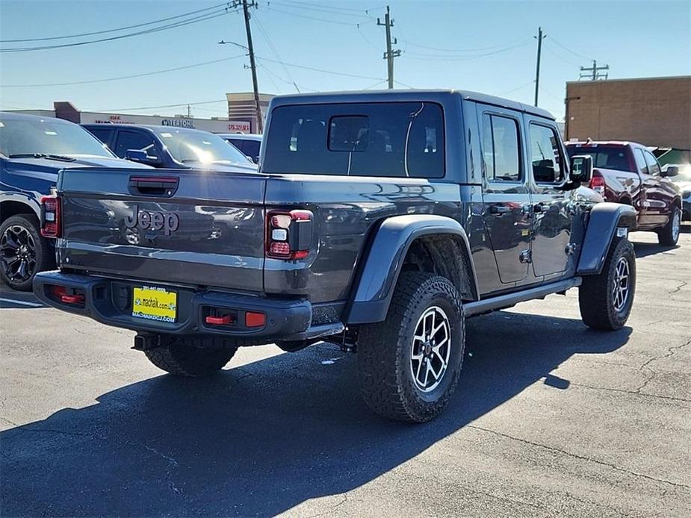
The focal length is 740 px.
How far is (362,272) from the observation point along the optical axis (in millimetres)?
3949

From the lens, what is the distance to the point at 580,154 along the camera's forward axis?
12383 mm

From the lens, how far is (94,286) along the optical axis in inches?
163

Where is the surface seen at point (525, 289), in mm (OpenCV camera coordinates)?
(1368, 236, 5652)

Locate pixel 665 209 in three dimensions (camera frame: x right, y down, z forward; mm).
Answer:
(5790, -898, 13438)

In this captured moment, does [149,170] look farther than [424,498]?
Yes

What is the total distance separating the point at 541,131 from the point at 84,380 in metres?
3.97

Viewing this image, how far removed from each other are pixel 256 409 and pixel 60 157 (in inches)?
205

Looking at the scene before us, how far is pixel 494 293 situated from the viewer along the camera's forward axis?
209 inches

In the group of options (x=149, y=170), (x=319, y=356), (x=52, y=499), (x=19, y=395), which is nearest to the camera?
(x=52, y=499)

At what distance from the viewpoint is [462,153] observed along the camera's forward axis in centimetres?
484

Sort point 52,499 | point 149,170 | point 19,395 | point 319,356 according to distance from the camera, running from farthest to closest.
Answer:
point 319,356
point 19,395
point 149,170
point 52,499

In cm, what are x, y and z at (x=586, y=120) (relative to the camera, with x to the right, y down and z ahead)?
(1644, -947, 5084)

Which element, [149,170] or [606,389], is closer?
[149,170]

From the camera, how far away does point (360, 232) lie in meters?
3.92

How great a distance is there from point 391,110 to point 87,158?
15.8 ft

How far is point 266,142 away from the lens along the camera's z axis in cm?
574

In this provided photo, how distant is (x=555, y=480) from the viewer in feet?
11.6

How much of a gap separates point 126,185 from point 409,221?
5.10 ft

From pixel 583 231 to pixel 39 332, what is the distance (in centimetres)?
480

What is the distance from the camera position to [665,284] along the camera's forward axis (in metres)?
9.40

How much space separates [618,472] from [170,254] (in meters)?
2.50

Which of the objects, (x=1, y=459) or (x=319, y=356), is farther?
(x=319, y=356)
